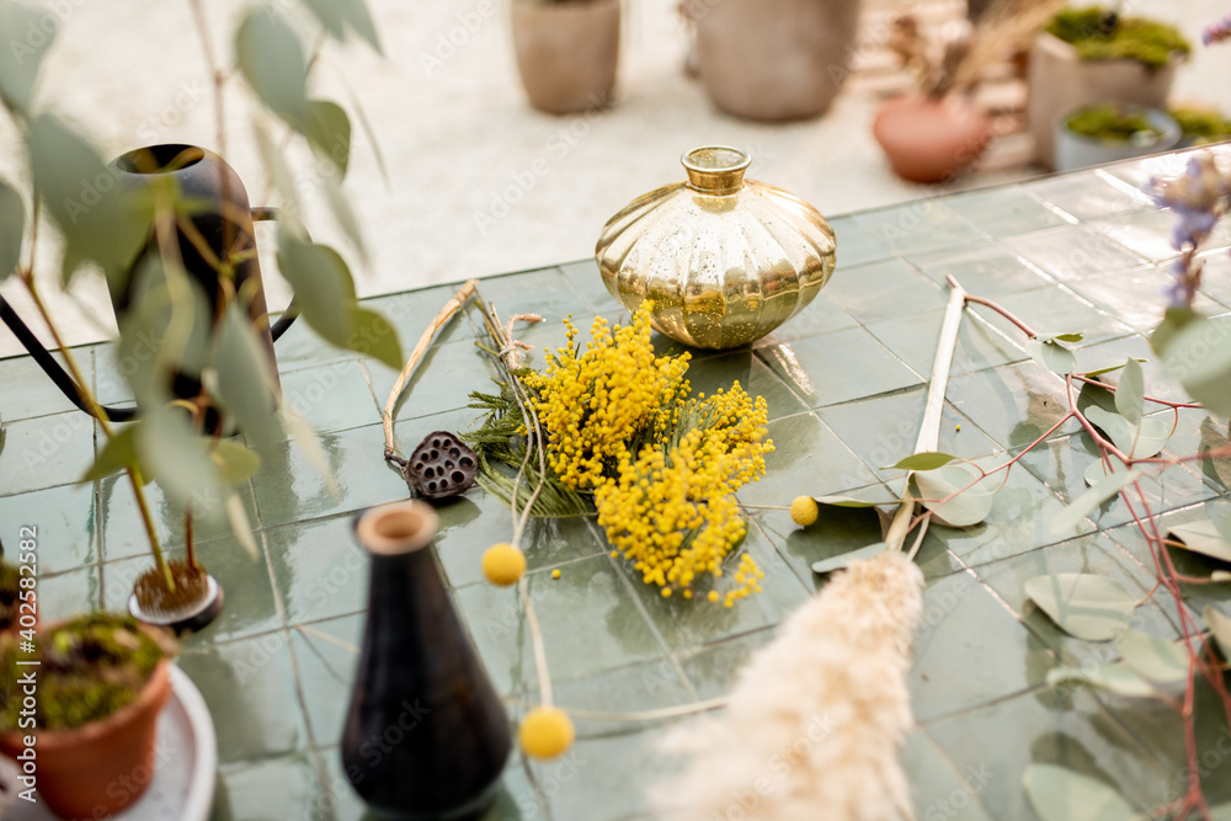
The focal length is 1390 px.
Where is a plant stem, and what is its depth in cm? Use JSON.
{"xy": [105, 427], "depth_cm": 76.1}
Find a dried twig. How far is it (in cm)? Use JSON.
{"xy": [417, 356], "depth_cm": 100.2}
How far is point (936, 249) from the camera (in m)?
1.15
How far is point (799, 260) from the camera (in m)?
0.98
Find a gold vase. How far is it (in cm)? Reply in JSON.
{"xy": [718, 254], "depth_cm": 96.6}
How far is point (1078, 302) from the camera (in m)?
1.07
